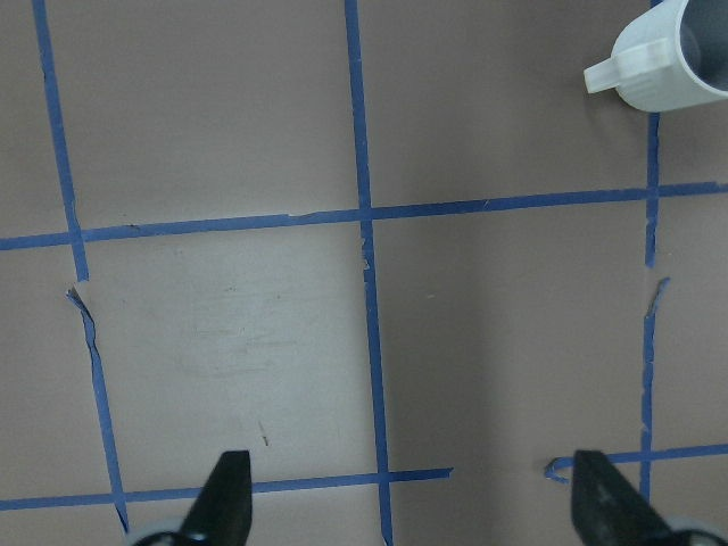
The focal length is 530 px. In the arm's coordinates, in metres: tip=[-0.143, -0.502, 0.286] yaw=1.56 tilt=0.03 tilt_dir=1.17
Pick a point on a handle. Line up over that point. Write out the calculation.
Handle: pixel (640, 59)
Spot straight below the gripper: (375, 299)
Offset right in the image ~ 0.173 m
Offset up in the image ~ 0.172 m
Image right, in the arm's axes = (cos(yaw), sin(yaw)) = (cos(1.56), sin(1.56)) = (0.011, 1.000)
Image up, in the arm's axes = (-sin(yaw), cos(yaw)) = (-1.000, 0.011)
Move = offset right * image right + offset up * image up = 0.173 * (0.011, 1.000) + 0.172 * (-1.000, 0.011) = (-0.170, 0.175) m
Goal = tip + move = (-0.143, -0.502) + (-0.170, 0.175) = (-0.313, -0.327) m
Length of the move = sqrt((-0.170)**2 + 0.175**2) = 0.244 m
Lined up before the move (within 0.02 m)? 0.244 >= 0.02, so no
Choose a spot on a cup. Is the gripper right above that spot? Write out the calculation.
Cup: pixel (668, 61)
Spot straight below the gripper: (375, 299)
Offset right in the image ~ 0.188 m
Offset up in the image ~ 0.168 m
Image right, in the arm's axes = (cos(yaw), sin(yaw)) = (cos(1.56), sin(1.56)) = (0.011, 1.000)
Image up, in the arm's axes = (-sin(yaw), cos(yaw)) = (-1.000, 0.011)
Move = offset right * image right + offset up * image up = 0.188 * (0.011, 1.000) + 0.168 * (-1.000, 0.011) = (-0.166, 0.190) m
Goal = tip + move = (-0.143, -0.502) + (-0.166, 0.190) = (-0.309, -0.312) m
Length of the move = sqrt((-0.166)**2 + 0.190**2) = 0.252 m
Lined up (within 0.02 m)? 0.252 >= 0.02, so no
